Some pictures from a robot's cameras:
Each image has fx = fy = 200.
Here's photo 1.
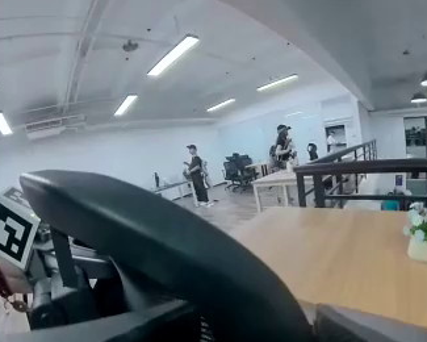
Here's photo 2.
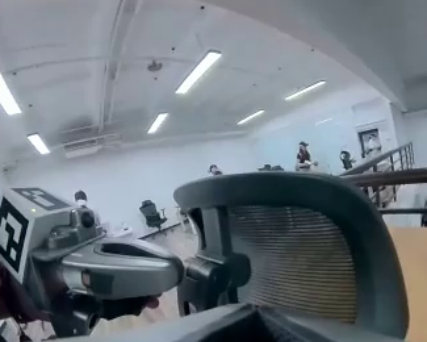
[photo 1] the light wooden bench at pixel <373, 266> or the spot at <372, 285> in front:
the spot at <372, 285>
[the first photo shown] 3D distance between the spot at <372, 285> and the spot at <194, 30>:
441.3 centimetres
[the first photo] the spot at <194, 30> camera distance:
354.3 centimetres
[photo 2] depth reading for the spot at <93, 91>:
382.2 centimetres
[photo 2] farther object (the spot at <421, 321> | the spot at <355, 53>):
the spot at <355, 53>
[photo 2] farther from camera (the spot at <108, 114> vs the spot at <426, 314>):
the spot at <108, 114>
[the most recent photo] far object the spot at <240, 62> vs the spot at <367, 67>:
the spot at <240, 62>
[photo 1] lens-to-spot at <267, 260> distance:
72.5 centimetres
